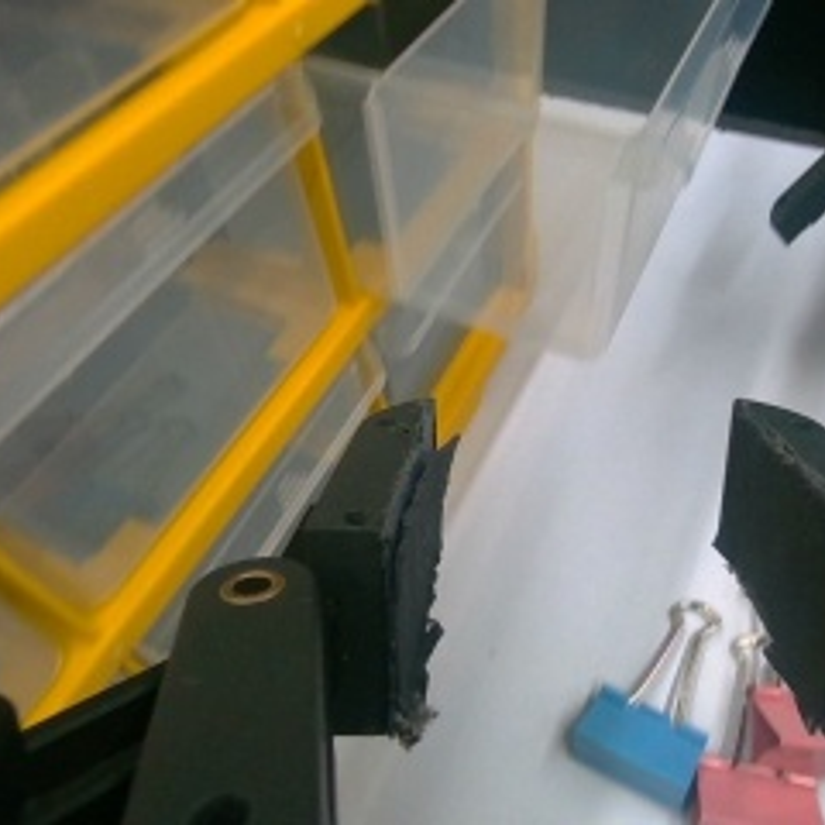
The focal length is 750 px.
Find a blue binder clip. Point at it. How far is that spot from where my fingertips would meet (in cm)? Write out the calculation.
Where the fingertips would meet: pixel (583, 462), depth ≈ 11.4 cm
Blue binder clip: pixel (634, 740), depth ≈ 26.0 cm
Forward = object depth − fingertip depth = 26.0 − 11.4 = 14.6 cm
Right of the fingertips ≈ 3.0 cm
Down from the fingertips ≈ 10.7 cm
Distance = √(forward² + right² + down²) = √(14.6² + 3.0² + 10.7²) = 18.3 cm
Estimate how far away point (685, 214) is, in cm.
45.3
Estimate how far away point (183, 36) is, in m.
0.151
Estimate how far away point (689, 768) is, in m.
0.254
